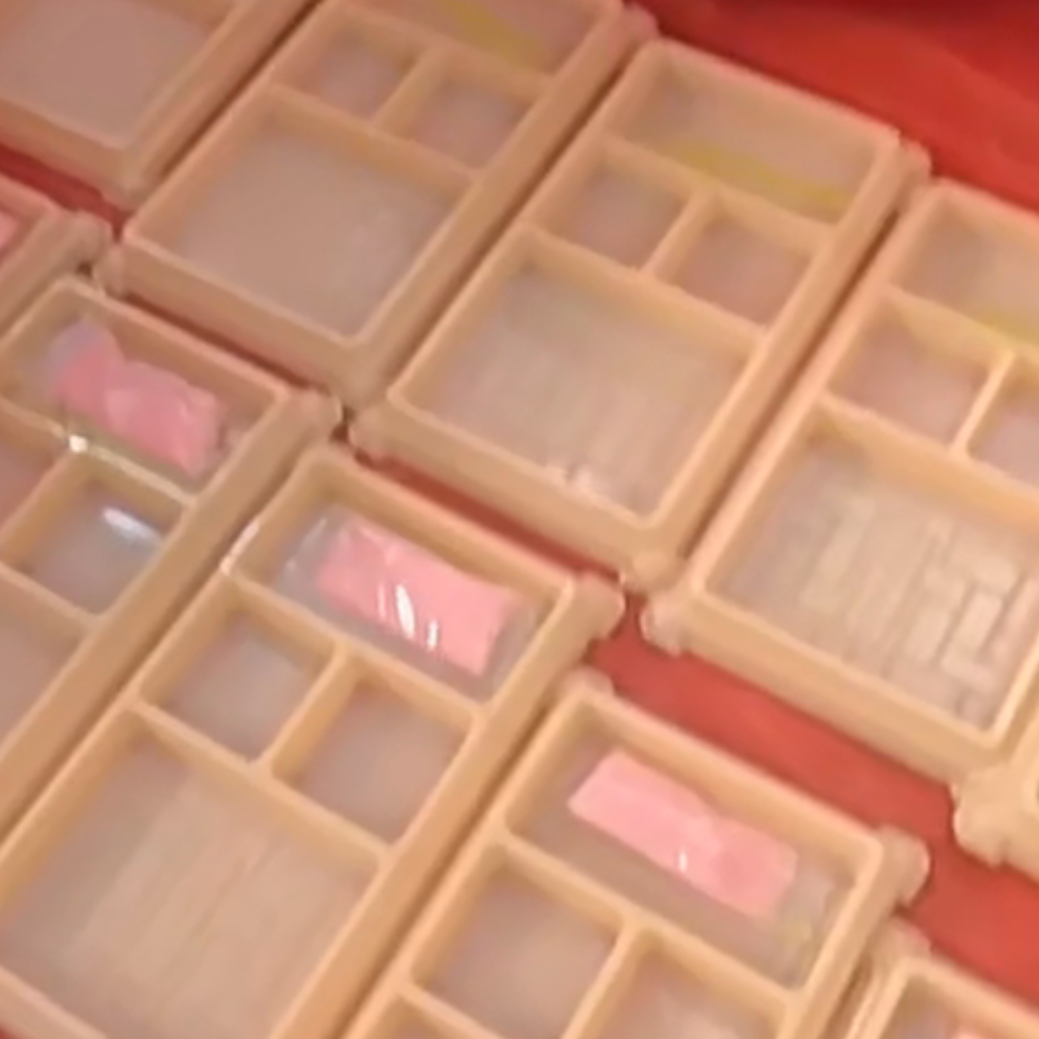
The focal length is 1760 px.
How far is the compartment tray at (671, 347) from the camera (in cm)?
41.4
